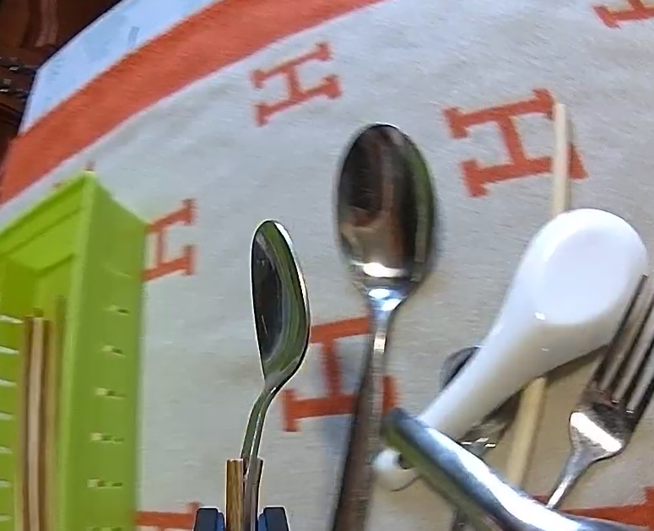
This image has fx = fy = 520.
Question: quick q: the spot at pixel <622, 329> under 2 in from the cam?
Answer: no

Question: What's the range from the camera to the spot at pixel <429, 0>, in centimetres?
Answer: Approximately 23.4 cm.

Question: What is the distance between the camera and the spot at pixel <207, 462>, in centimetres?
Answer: Looks like 19.6 cm.

